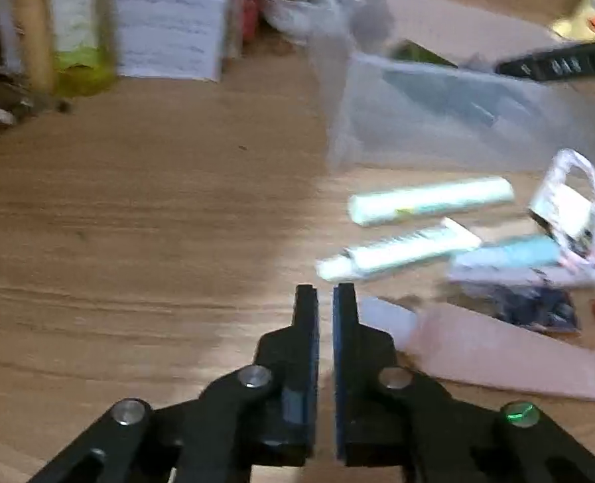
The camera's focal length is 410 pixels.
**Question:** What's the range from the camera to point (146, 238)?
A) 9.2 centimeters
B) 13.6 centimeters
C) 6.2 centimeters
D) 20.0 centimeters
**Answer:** D

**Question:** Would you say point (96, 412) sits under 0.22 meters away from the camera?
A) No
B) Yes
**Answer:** B

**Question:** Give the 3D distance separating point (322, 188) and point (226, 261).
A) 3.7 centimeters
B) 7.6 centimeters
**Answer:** B

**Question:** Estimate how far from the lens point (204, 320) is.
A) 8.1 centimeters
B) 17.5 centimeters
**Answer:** B

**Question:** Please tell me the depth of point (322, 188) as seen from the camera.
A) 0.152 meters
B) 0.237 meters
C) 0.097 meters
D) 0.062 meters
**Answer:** B

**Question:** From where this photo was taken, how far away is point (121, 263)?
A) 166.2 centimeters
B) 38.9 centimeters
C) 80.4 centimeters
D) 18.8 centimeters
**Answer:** D

